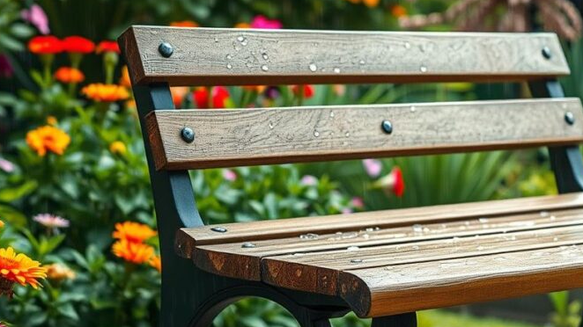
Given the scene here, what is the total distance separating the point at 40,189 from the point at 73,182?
0.29ft

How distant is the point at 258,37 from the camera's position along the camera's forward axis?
2.58 m

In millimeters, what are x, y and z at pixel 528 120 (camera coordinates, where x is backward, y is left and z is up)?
(-2928, -598, 107)

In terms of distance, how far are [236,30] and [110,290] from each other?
2.56ft

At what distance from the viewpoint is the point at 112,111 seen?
3528 millimetres

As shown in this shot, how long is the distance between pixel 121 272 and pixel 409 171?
1.67 metres

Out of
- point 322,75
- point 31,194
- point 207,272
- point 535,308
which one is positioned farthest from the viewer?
point 535,308

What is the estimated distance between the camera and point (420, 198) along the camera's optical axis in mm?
4359

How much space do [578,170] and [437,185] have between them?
131cm

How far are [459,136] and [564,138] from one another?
0.34 meters

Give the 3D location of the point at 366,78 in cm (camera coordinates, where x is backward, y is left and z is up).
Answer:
(-275, -18, 20)

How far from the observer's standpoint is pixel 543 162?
5502 mm

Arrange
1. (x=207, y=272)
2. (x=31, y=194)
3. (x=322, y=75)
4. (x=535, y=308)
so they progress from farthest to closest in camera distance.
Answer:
(x=535, y=308), (x=31, y=194), (x=322, y=75), (x=207, y=272)

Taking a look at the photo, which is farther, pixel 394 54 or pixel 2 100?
pixel 2 100

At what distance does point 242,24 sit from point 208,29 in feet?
7.23

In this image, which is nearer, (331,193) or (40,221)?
(40,221)

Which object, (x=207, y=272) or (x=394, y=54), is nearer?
(x=207, y=272)

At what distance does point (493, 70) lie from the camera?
297 centimetres

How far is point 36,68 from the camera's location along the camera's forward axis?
4919 mm

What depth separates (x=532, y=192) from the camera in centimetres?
456

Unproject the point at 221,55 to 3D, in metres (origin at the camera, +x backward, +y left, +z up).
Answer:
(-2.52, 0.15, 0.23)

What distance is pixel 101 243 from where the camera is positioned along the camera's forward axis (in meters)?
3.08

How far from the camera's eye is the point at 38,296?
110 inches
